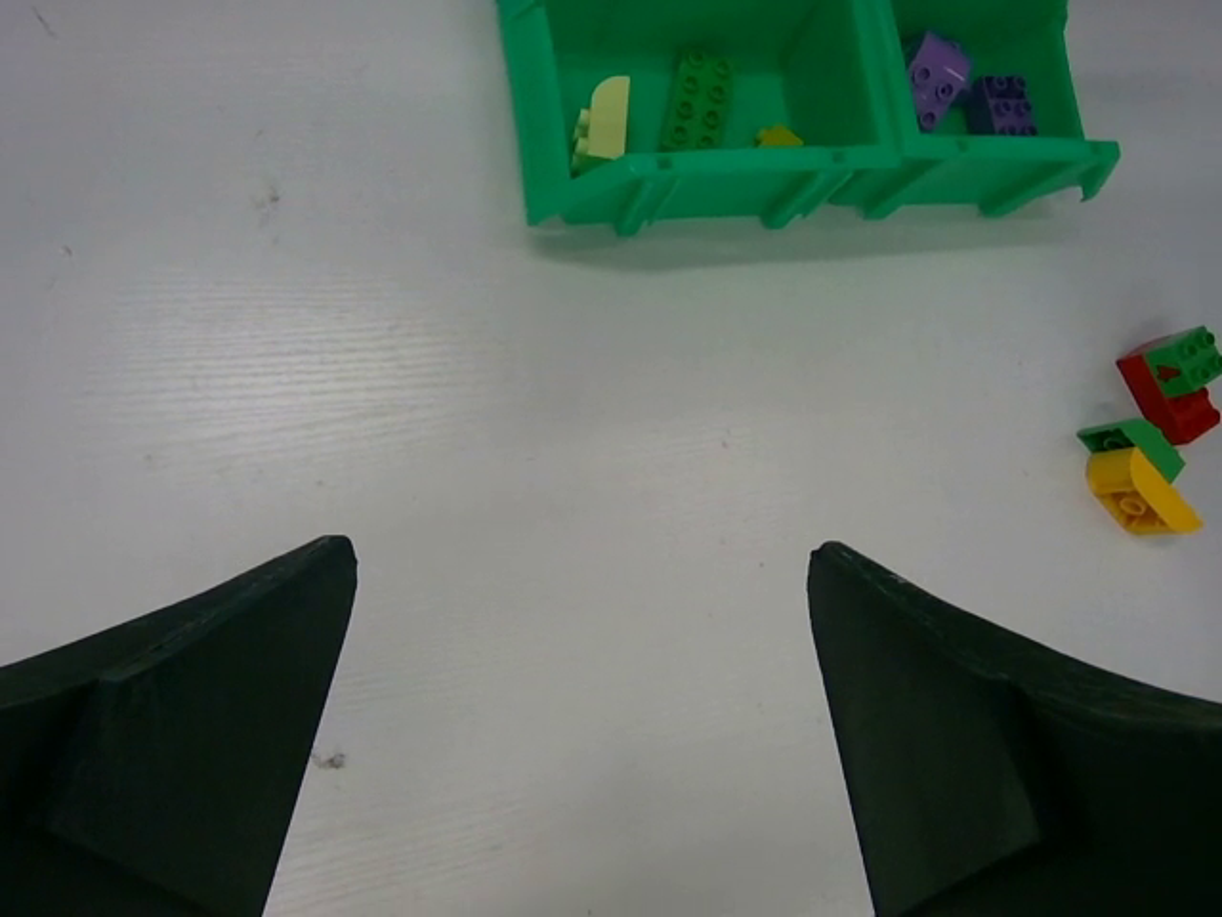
To set a cup down right next to the purple lego at pixel (999, 106), which side of the image should it go on, left or right?
right
If this photo were rotated 180 degrees, would the purple lego at pixel (999, 106) end up left of centre?
yes
If a crop mistakenly cut the yellow studded plastic brick at pixel (1131, 488) out of the photo, which half was kept, left or right?
left
For a loop over y counting down from height-1 in top-left-origin pixel coordinates, which is reached first, the purple lego at pixel (999, 106) or the yellow studded plastic brick at pixel (1131, 488)?
the yellow studded plastic brick
With y measured upward from the image's bottom edge, is the y of the purple lego at pixel (999, 106) greater than the y of the yellow studded plastic brick at pixel (1131, 488)?
yes
